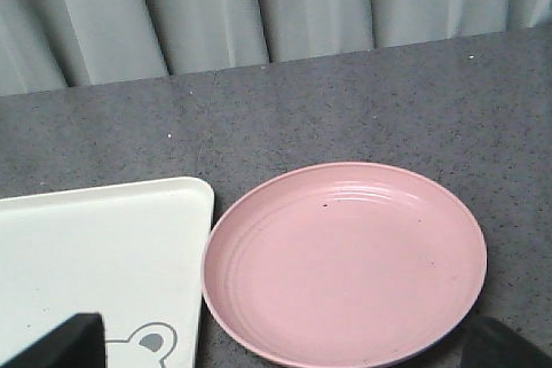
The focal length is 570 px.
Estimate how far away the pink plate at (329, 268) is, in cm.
39.2
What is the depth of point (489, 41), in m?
0.669
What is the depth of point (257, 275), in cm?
42.3
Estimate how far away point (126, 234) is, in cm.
48.4
